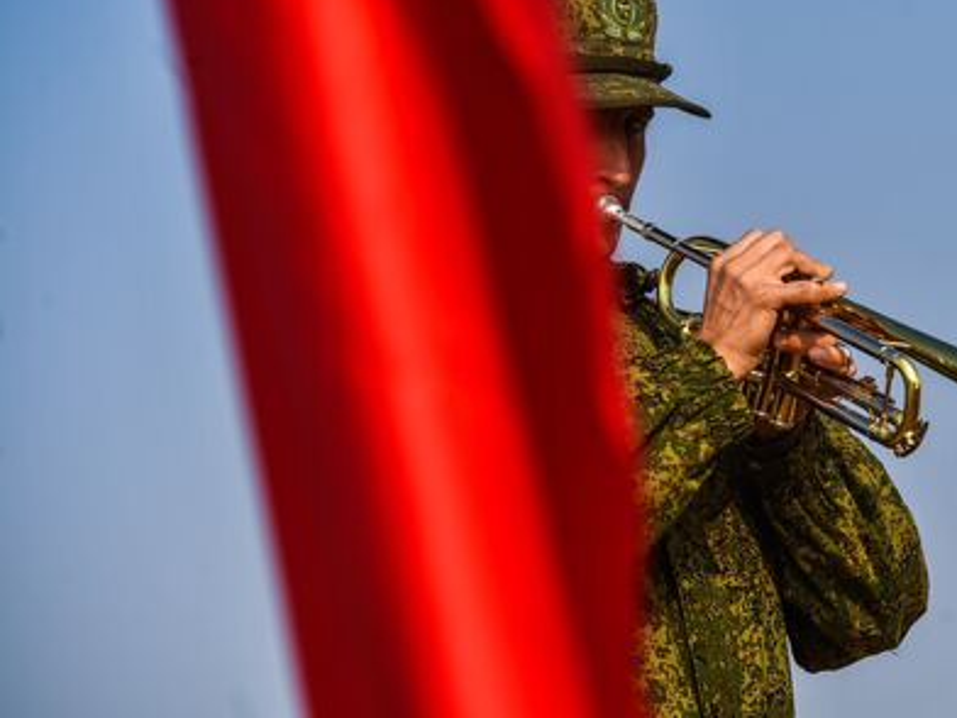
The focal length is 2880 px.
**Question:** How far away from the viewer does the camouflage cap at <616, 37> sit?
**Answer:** The distance from the camera to the camouflage cap at <616, 37> is 8.0 feet.

